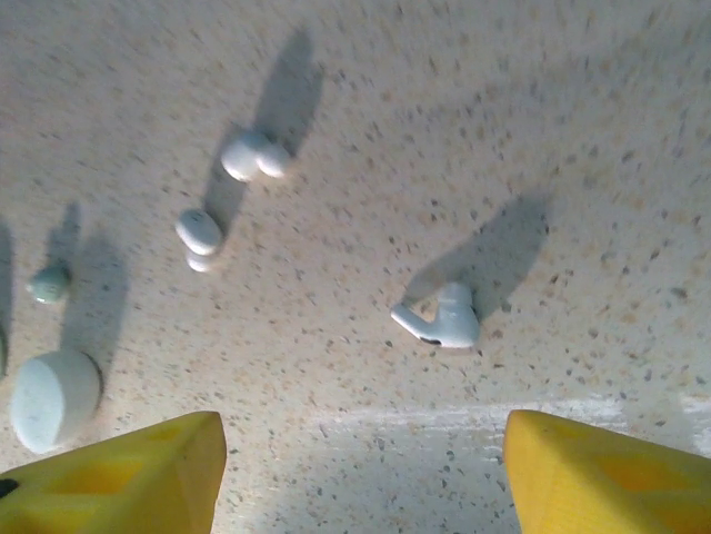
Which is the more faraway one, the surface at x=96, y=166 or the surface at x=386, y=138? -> surface at x=96, y=166
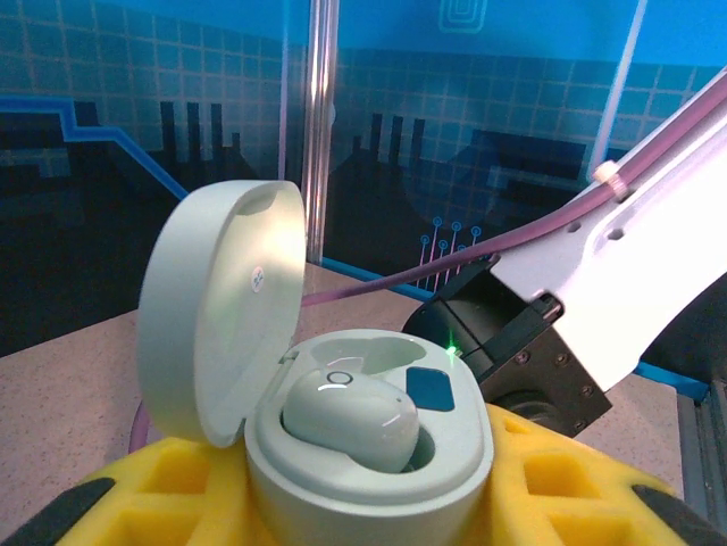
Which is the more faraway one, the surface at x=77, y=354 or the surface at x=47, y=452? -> surface at x=77, y=354
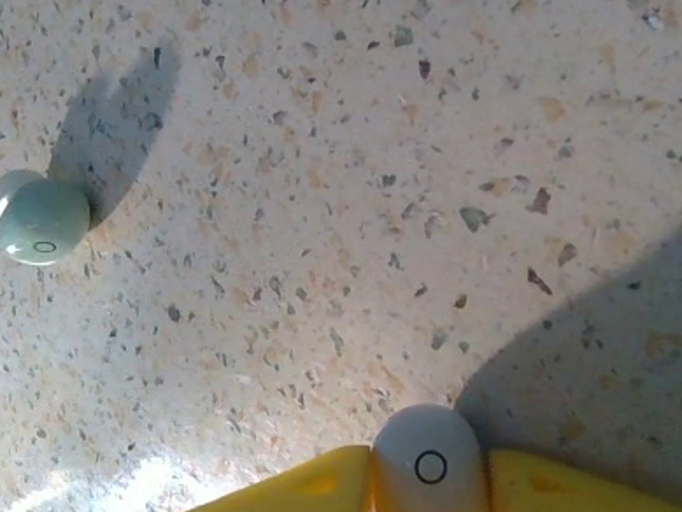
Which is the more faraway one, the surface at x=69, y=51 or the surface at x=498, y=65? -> surface at x=69, y=51
